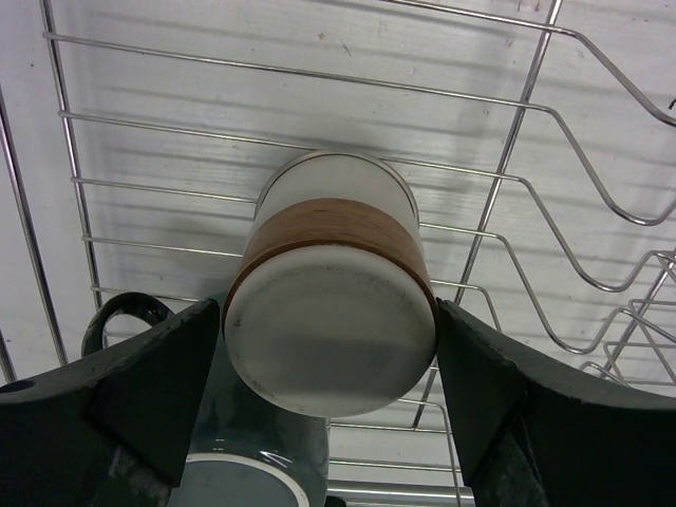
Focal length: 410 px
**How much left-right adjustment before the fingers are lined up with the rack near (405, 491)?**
right by 6.0 centimeters

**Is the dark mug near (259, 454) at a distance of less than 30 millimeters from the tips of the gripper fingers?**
no

